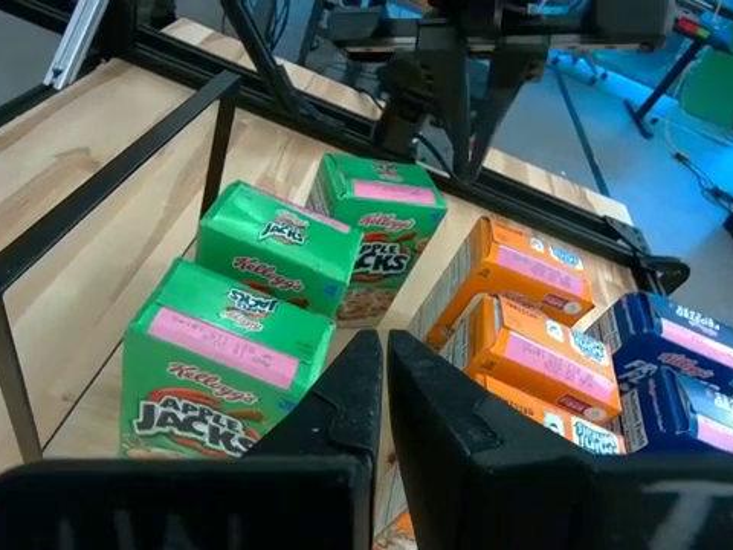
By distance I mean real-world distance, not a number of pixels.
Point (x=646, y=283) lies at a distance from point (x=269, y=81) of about 53.9 centimeters.
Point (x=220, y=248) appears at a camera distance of 22.6 centimeters.
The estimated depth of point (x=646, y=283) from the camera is 64.9 centimeters.
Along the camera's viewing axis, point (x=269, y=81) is 59.7 centimeters out.
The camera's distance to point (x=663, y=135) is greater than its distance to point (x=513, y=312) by 394.1 centimeters.
